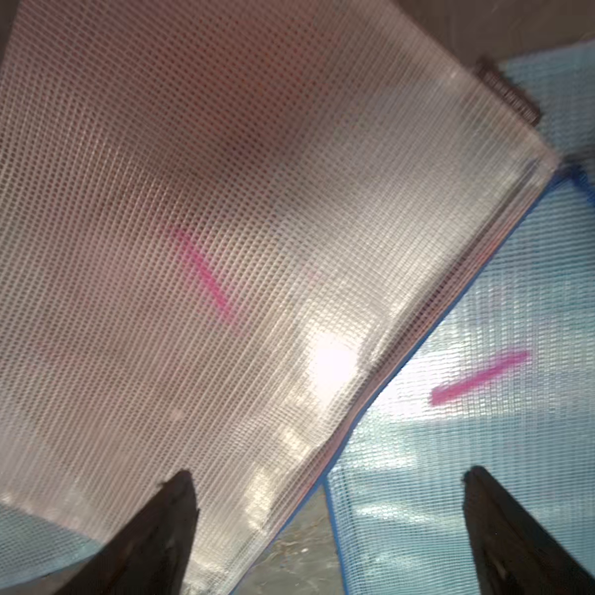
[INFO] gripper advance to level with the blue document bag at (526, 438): 0.082 meters
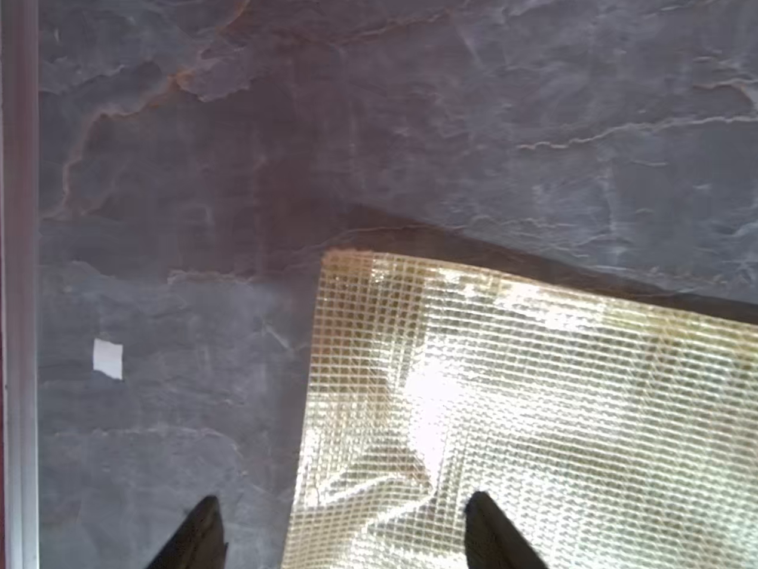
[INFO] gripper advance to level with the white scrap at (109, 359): 0.066 meters
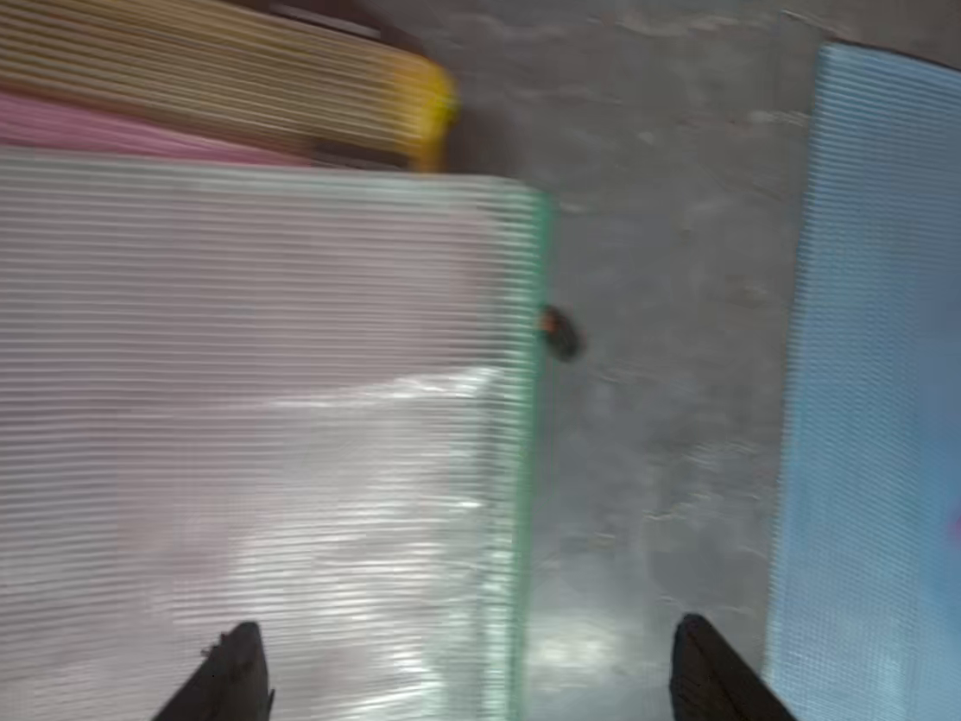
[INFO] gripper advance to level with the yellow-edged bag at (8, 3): 0.127 meters
